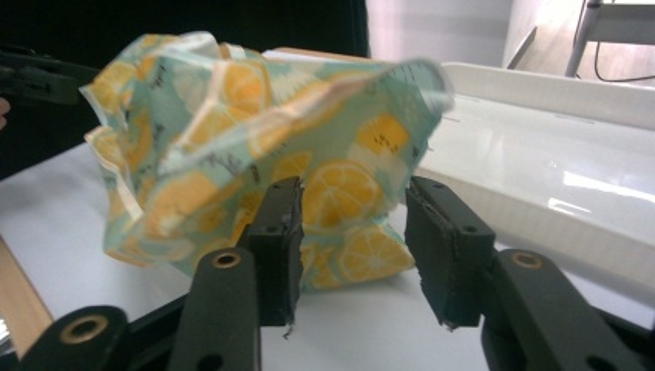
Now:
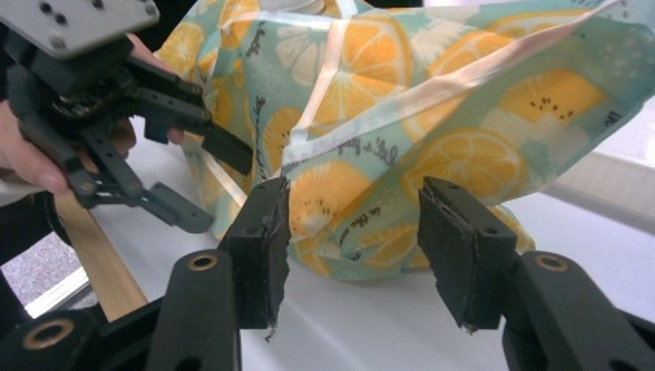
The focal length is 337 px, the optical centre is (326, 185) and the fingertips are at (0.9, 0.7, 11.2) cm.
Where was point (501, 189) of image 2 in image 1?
[362, 210]
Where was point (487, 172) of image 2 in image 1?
[351, 196]
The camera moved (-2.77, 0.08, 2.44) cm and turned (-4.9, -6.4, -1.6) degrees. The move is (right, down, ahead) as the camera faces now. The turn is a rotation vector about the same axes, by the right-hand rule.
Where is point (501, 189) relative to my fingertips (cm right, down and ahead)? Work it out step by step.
Match in image 1: (362, 210)
Lens distortion: small
Without the rotation = (362, 210) rotated by (4.9, 6.4, 1.6) degrees = (400, 183)
Parallax in x = 400 - 501 = -101 px
Pixels from centre = 400 - 326 = 74 px
Depth = (focal length * move right - pixels from centre * move ahead) / parallax = (337 * (-2.77) - 74 * 2.44) / (-101) = (-933.49 - 180.56) / (-101) = -1114.05 / (-101) = 11.0 cm
Right of the camera = (x - centre x) * depth / focal length = (501 - 326) * 11.0 / 337 = 5.7 cm
Down from the camera = (y - centre y) * depth / focal length = (189 - 185) * 11.0 / 337 = 0.1 cm
From the fingertips = (right, down, depth) - fingertips = (5.7, 0.1, 11.0) - (0.9, 0.7, 11.2) = (4.8, -0.6, -0.2) cm
Would closing now pinch that exact spot? maybe
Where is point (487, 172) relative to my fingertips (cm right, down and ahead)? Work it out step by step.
Match in image 1: (351, 196)
Lens distortion: small
Without the rotation = (351, 196) rotated by (4.9, 6.4, 1.6) degrees = (389, 168)
Parallax in x = 389 - 487 = -98 px
Pixels from centre = 389 - 326 = 63 px
Depth = (focal length * move right - pixels from centre * move ahead) / parallax = (337 * (-2.77) - 63 * 2.44) / (-98) = (-933.49 - 153.72) / (-98) = -1087.21 / (-98) = 11.1 cm
Right of the camera = (x - centre x) * depth / focal length = (487 - 326) * 11.1 / 337 = 5.3 cm
Down from the camera = (y - centre y) * depth / focal length = (172 - 185) * 11.1 / 337 = -0.4 cm
From the fingertips = (right, down, depth) - fingertips = (5.3, -0.4, 11.1) - (0.9, 0.7, 11.2) = (4.4, -1.1, -0.1) cm
Would closing now pinch that exact spot? maybe
